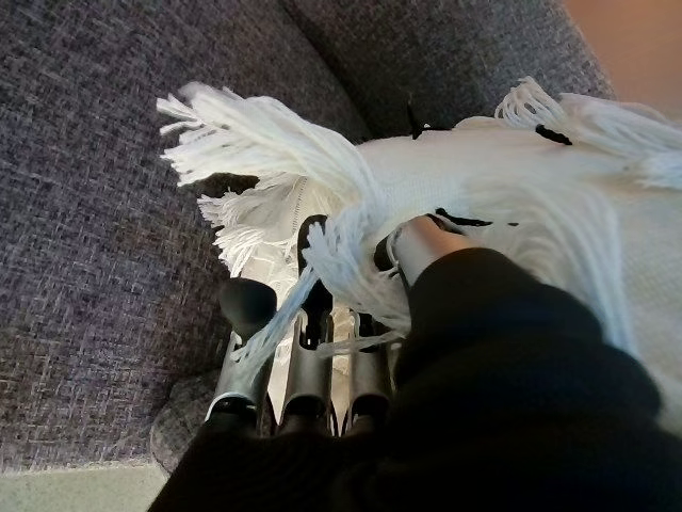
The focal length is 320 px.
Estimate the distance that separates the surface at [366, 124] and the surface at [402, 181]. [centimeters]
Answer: 51.0 centimeters.
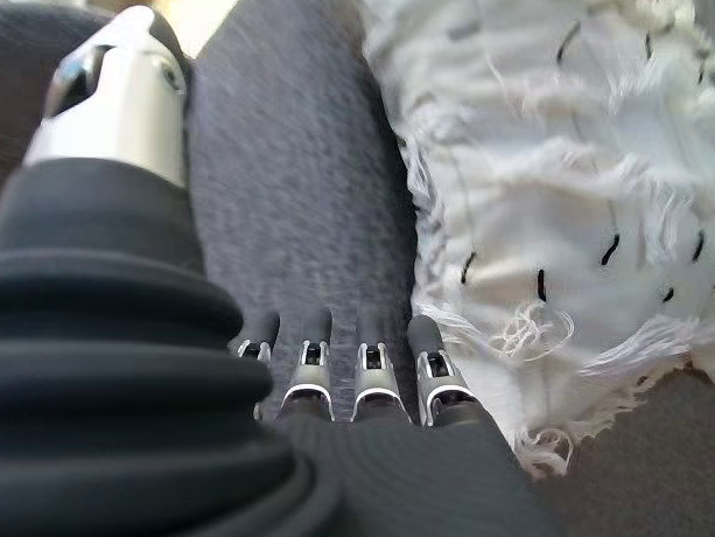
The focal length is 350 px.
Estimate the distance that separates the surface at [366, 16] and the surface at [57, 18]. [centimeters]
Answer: 30.8 centimeters.
